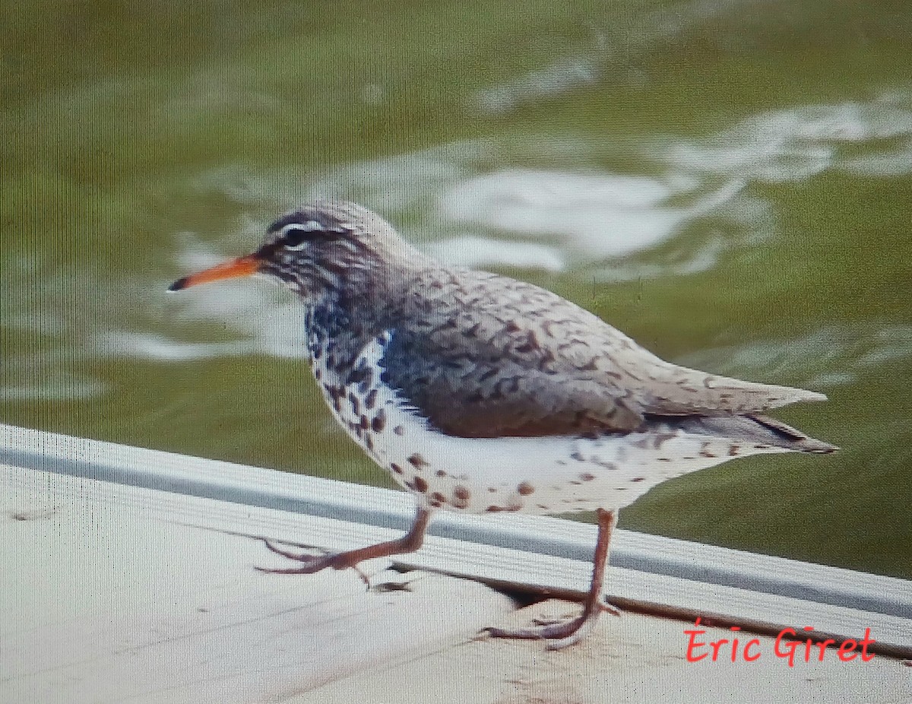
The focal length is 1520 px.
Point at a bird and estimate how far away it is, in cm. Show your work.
Position in the image: (492, 390)
Endpoints: (187, 277), (834, 449)
Span in pixels = √((834 − 187)² + (449 − 277)²) = 669 px
True span ≈ 17.2 cm
Distance = focal length × true span ÷ span in pixels = 1520 × 17.2 ÷ 669 = 39.1 cm
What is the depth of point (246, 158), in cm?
41.7
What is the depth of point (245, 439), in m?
0.415
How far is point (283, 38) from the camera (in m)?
0.419
